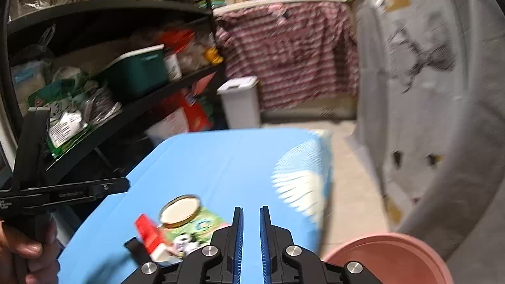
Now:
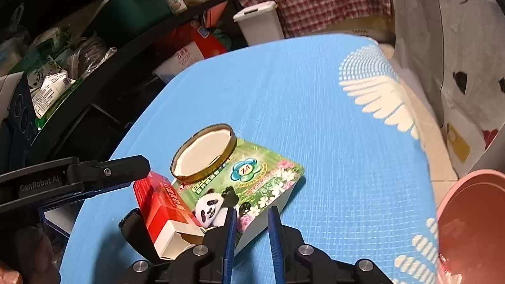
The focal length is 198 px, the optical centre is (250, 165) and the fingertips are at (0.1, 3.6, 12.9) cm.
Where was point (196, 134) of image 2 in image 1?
[177, 198]
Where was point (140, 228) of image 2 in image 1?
[139, 248]
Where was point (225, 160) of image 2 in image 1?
[193, 218]
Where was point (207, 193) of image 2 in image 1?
[181, 234]
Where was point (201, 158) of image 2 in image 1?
[178, 214]
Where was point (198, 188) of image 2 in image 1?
[176, 231]
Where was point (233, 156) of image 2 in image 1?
[198, 216]
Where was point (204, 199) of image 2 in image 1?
[179, 237]
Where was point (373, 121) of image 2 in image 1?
[283, 204]
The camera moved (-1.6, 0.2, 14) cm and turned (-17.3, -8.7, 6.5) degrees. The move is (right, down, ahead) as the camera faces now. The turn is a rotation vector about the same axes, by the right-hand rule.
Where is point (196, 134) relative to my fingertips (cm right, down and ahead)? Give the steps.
Match in image 1: (177, 198)
Lens distortion: too large to triangulate
Estimated depth ≈ 23.1 cm
Right of the camera ≈ -6.5 cm
Down from the camera ≈ -3.7 cm
From the fingertips = (right, down, depth) − fingertips = (-6.5, -3.7, 23.1) − (0.1, 3.6, 12.9) = (-6.6, -7.3, 10.2) cm
Would the fingertips close on that exact spot? no
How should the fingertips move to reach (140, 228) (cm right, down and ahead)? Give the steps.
Match in image 1: (139, 248)
Lens distortion: too large to triangulate
Estimated depth ≈ 14.3 cm
Right of the camera ≈ -9.4 cm
Down from the camera ≈ 5.3 cm
From the fingertips = (right, down, depth) − fingertips = (-9.4, 5.3, 14.3) − (0.1, 3.6, 12.9) = (-9.5, 1.7, 1.4) cm
Would the fingertips close on that exact spot? no
